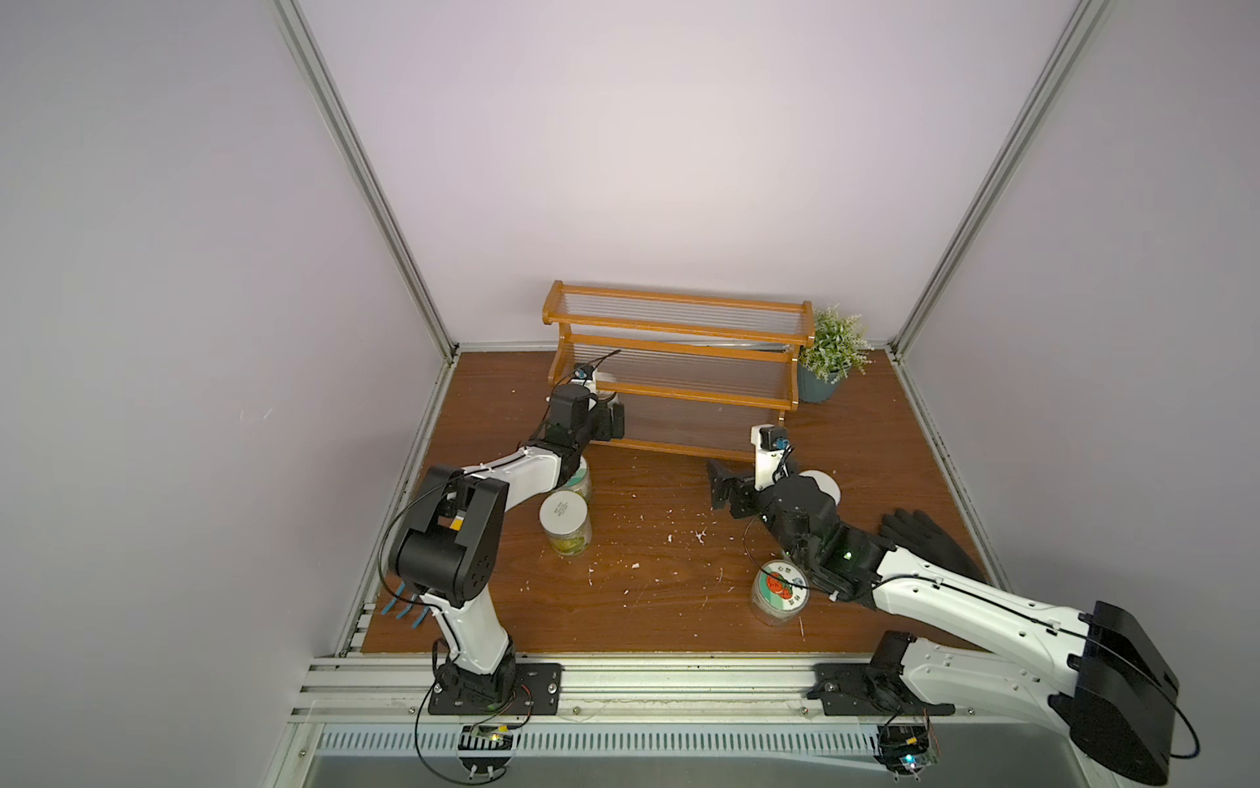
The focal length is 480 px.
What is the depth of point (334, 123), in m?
0.818
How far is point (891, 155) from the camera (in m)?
1.255
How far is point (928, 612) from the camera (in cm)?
50.8
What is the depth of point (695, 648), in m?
0.785
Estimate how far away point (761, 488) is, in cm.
68.7
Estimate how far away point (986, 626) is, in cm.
46.5
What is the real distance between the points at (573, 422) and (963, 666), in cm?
60.3
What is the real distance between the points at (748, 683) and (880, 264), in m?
0.891
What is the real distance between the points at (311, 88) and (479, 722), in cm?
104.4
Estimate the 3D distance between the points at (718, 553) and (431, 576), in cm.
55.0
